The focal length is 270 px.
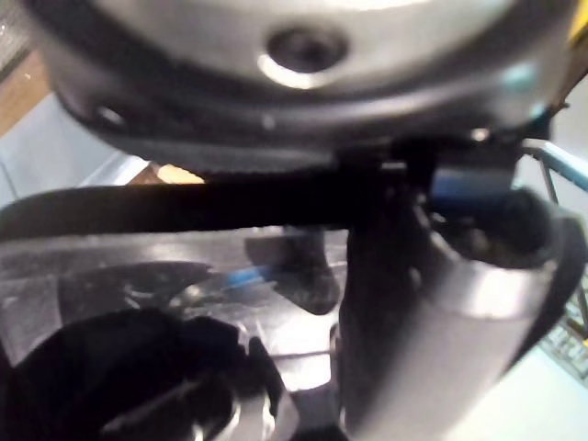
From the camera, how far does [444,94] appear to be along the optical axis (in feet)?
0.147

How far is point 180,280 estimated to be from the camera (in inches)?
3.16

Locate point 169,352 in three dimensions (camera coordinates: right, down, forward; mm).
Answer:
(-39, 33, 78)

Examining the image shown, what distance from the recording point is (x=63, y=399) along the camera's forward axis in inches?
2.58

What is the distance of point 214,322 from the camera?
85 mm

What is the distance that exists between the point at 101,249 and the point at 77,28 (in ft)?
0.165

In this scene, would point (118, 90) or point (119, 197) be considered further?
point (119, 197)

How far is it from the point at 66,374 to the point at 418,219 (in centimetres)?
8.9

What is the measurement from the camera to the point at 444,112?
4.7 centimetres

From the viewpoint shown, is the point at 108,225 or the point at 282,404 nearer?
the point at 108,225

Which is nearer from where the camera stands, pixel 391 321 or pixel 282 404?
pixel 391 321

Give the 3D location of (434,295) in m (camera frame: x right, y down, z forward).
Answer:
(0.022, 0.011, 0.048)

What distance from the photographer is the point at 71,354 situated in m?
0.068

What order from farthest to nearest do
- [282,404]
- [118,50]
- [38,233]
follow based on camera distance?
[282,404]
[38,233]
[118,50]

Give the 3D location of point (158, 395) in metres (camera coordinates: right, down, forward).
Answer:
(-0.041, 0.044, 0.075)

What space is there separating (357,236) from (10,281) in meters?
0.092

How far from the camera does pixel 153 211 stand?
0.237 ft

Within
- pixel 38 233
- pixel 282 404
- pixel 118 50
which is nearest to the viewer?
pixel 118 50

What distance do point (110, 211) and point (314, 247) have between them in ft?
0.179

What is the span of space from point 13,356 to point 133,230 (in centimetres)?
4.9

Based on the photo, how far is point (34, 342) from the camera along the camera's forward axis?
2.94 inches

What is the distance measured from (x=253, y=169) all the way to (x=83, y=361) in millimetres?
65

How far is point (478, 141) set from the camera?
5.1cm
